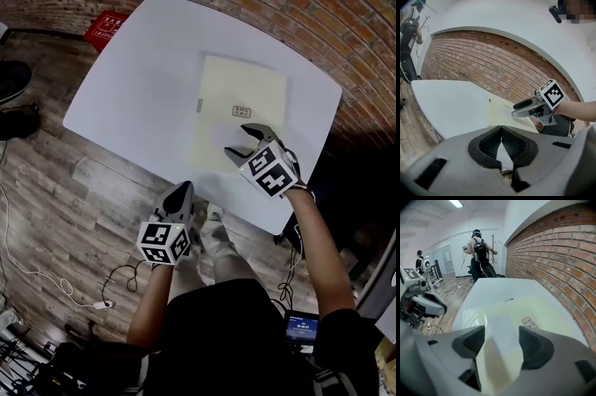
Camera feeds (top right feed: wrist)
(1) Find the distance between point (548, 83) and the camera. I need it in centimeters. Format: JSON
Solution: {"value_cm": 14.8}
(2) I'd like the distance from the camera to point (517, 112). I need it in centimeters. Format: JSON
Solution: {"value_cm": 19.5}
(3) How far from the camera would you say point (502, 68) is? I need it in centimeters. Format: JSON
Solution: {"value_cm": 60.5}
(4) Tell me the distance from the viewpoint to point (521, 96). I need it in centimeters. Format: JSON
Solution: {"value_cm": 63.6}
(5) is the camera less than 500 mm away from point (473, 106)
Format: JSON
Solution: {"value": true}
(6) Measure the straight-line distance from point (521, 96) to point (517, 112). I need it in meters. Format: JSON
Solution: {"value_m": 0.487}
